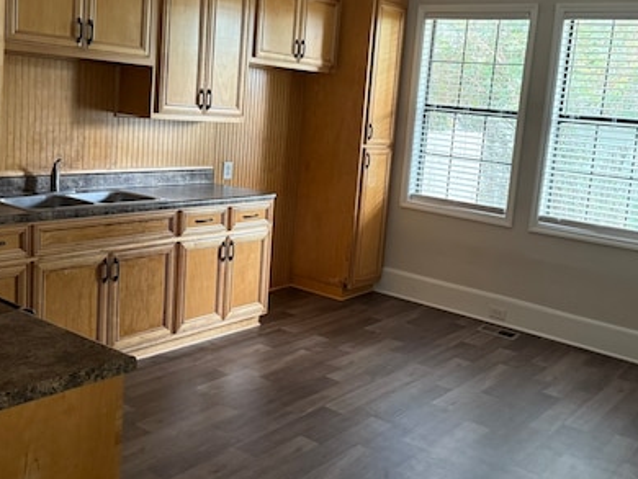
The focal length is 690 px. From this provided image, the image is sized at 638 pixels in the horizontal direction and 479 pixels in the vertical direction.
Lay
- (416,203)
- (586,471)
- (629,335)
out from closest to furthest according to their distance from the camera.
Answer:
(586,471) < (629,335) < (416,203)

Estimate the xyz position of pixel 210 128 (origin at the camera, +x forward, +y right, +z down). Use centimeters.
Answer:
(480, -74, -77)

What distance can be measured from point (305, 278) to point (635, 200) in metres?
2.54

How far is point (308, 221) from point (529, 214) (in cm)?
170

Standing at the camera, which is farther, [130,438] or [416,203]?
[416,203]

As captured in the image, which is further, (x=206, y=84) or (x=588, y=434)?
(x=206, y=84)

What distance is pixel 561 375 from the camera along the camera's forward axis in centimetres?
413

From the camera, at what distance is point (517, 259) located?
4.88 m

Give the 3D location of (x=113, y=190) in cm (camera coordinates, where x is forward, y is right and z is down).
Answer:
(425, -122, -30)

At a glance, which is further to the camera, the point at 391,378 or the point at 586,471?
the point at 391,378

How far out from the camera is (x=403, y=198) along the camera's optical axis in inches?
215

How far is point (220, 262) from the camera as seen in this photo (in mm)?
4299

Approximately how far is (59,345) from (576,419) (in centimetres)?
283

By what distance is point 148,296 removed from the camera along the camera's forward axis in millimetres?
3964

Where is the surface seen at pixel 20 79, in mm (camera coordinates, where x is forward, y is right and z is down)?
(3745, -1558, -847)

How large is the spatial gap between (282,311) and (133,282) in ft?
4.57

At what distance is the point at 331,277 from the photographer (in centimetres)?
534

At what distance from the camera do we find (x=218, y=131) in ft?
15.9

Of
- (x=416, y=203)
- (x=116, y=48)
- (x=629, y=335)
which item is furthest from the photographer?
(x=416, y=203)

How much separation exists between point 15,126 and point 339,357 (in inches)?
86.5

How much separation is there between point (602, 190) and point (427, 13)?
1.87 metres

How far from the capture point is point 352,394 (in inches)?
145

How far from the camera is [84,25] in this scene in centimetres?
354
